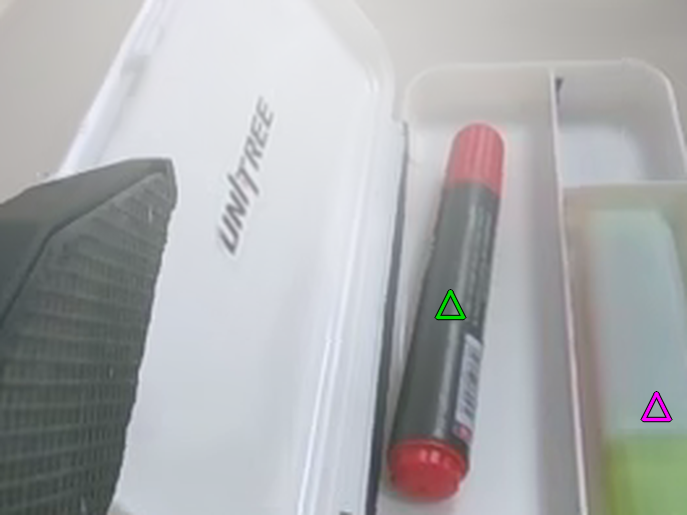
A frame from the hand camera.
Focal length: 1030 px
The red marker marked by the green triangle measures 0.016m across.
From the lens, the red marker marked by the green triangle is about 0.258m away.
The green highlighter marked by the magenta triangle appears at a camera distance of 0.232m.
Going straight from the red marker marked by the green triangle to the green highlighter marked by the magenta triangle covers 0.057m.
